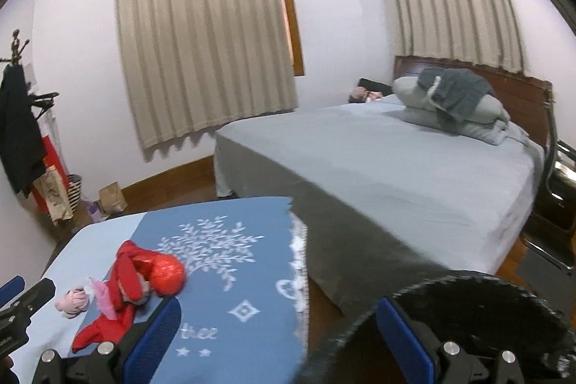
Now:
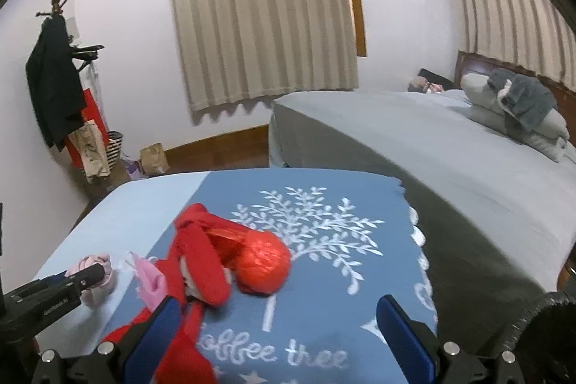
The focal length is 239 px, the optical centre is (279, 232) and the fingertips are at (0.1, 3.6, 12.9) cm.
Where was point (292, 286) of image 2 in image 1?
[188, 289]
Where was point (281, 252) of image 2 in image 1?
[176, 266]
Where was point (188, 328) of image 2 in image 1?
[125, 321]
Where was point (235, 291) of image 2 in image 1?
[154, 296]
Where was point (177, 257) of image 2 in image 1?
[116, 277]
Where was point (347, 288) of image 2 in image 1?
[223, 287]
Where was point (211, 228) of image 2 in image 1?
[135, 256]
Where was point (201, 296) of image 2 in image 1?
[131, 301]
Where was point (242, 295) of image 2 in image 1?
[157, 298]
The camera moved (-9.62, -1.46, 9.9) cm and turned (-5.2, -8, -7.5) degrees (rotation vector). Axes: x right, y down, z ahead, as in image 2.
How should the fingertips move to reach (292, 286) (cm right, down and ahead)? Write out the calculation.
Same point in image 1: (188, 289)
Lens distortion: too large to triangulate
Depth ≈ 21.4 cm
Right of the camera = (x − centre x) × depth ÷ focal length = (292 − 279) × 21.4 ÷ 239 = 1.2 cm
Down from the camera = (y − centre y) × depth ÷ focal length = (286 − 232) × 21.4 ÷ 239 = 4.8 cm
Offset = (right, down, depth) − fingertips = (1.2, 4.8, 21.4) − (0.1, 3.6, 12.9) = (1.1, 1.2, 8.5) cm
If I closed now, would that point be between the fingertips? no
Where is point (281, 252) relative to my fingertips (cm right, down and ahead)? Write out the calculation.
Same point in image 1: (176, 266)
Lens distortion: too large to triangulate
Depth ≈ 20.1 cm
Right of the camera = (x − centre x) × depth ÷ focal length = (281 − 279) × 20.1 ÷ 239 = 0.2 cm
Down from the camera = (y − centre y) × depth ÷ focal length = (252 − 232) × 20.1 ÷ 239 = 1.7 cm
Offset = (right, down, depth) − fingertips = (0.2, 1.7, 20.1) − (0.1, 3.6, 12.9) = (0.1, -1.9, 7.2) cm
If I closed now, would that point be between the fingertips? no
